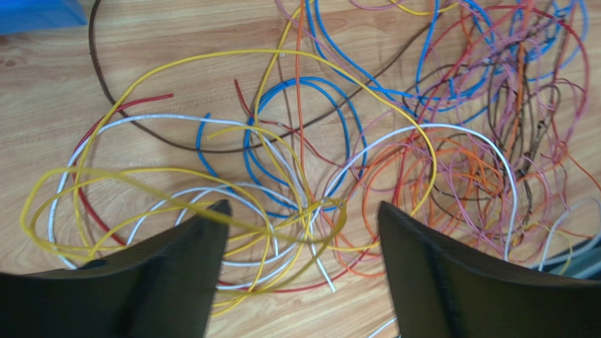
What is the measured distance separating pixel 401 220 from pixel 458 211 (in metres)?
0.184

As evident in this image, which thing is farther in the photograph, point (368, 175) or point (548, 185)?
point (548, 185)

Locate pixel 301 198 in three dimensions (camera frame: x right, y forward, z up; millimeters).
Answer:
(-2, 220, -19)

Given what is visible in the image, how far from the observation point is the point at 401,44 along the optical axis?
0.228 m

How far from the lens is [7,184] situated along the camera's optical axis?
0.529 ft

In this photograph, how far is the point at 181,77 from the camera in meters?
0.181

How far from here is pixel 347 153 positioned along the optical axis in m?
0.226

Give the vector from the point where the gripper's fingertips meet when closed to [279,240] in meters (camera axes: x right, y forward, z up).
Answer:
(-0.017, 0.070, -0.030)

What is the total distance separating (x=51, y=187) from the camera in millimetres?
168

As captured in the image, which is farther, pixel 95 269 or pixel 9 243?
pixel 9 243

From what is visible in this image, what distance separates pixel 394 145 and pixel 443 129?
0.051 meters

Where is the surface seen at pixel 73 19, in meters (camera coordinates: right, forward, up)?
(-0.120, 0.156, 0.079)

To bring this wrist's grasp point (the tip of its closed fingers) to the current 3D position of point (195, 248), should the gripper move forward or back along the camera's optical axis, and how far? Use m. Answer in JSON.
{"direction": "back", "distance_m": 0.046}

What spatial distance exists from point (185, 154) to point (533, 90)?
31.0 cm

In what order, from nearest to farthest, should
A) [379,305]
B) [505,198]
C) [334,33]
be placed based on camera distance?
[334,33], [379,305], [505,198]

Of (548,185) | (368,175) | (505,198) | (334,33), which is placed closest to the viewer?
(334,33)

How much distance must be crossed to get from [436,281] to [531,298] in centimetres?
3.5

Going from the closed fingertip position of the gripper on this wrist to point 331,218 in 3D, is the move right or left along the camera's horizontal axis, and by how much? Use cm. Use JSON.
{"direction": "right", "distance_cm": 2.1}

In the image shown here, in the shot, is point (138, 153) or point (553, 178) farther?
point (553, 178)

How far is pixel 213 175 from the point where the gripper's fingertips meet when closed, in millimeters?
76

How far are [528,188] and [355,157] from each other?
0.201 metres

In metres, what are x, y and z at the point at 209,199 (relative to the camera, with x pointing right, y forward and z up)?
(-0.062, 0.198, -0.018)

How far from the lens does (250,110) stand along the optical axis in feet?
0.650

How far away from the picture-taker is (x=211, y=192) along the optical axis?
0.650 feet

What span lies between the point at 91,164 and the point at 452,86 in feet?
0.855

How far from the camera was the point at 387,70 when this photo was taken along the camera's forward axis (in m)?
0.227

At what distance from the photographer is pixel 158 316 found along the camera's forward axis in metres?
0.078
